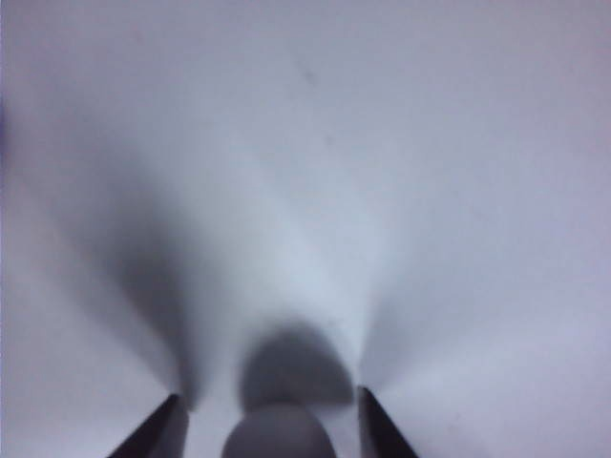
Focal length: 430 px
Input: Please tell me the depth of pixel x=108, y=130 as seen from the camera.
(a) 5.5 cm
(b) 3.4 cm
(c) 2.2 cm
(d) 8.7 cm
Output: d
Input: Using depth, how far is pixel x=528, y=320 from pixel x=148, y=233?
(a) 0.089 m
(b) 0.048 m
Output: a
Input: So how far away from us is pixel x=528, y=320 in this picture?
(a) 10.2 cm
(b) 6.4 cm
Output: a
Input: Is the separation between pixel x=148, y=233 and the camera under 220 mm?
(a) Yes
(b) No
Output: a
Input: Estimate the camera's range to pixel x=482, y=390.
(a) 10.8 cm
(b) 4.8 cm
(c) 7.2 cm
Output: a
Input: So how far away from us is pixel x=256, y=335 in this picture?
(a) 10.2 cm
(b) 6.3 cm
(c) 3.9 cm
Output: a
